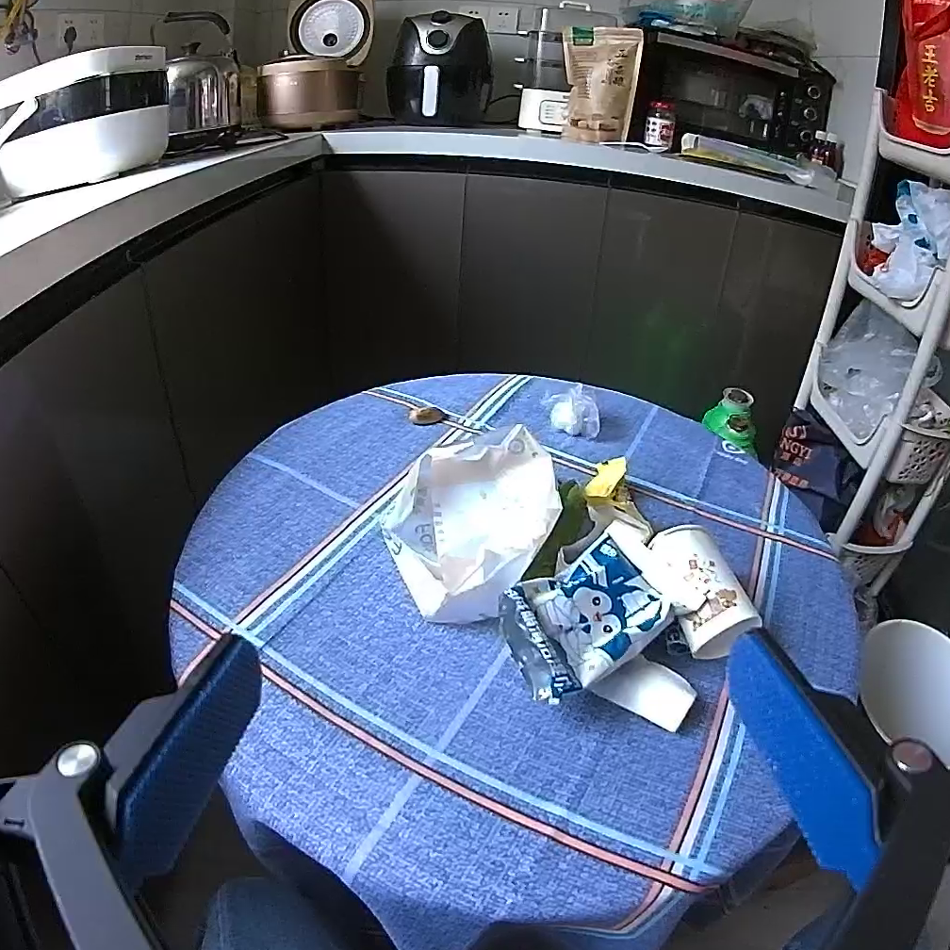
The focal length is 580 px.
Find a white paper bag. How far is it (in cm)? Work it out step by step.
Position in the image: (473, 519)
Edges: (413, 600), (527, 429)
Apparent size = sqrt((527 - 413)**2 + (600 - 429)**2) = 206 px
True size ~ 15.2 cm
Distance from the camera = focal length * true size / apparent size = 580 * 15.2 / 206 = 42.8 cm
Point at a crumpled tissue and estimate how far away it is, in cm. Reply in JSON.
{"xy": [574, 413], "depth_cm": 57.8}
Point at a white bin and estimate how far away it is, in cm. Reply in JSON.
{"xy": [925, 694], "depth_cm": 51.4}
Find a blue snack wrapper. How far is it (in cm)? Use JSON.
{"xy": [586, 614], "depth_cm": 34.8}
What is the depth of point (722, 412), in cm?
114.0
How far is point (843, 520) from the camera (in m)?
0.988
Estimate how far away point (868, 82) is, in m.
0.936
